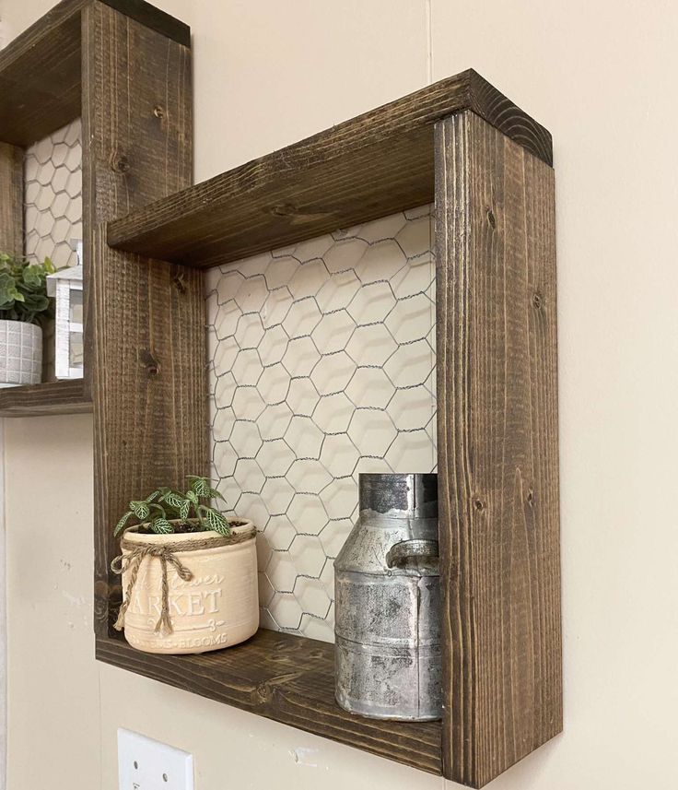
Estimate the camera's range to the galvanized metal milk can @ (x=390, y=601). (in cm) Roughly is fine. 65cm.
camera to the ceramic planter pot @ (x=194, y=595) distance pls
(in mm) 747mm.
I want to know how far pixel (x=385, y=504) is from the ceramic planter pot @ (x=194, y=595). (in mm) 162mm.
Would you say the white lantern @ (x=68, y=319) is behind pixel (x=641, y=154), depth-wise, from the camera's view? Yes.
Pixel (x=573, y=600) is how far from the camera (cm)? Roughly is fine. 68cm.
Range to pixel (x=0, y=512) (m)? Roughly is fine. 1.10m.
